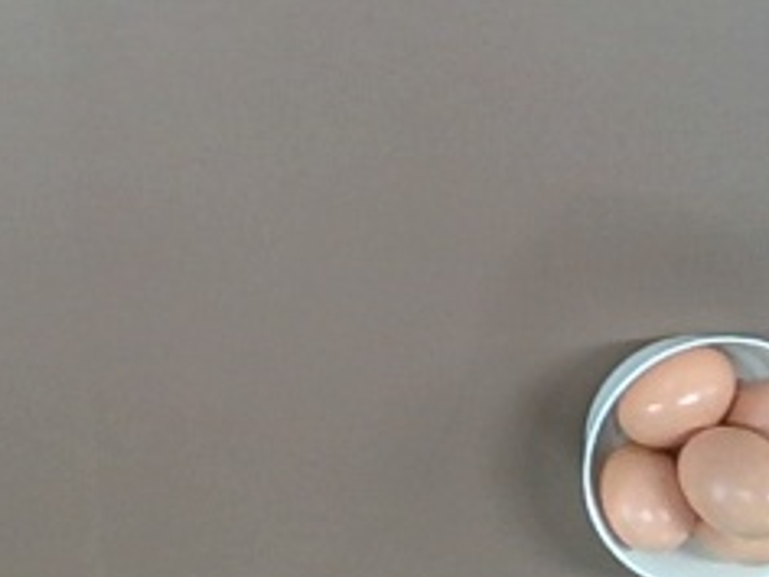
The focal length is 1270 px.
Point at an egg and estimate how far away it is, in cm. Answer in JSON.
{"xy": [682, 396], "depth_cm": 54.2}
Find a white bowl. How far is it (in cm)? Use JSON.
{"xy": [682, 568], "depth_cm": 55.3}
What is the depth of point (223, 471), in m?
0.590
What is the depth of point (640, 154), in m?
0.564
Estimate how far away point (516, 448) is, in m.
0.588
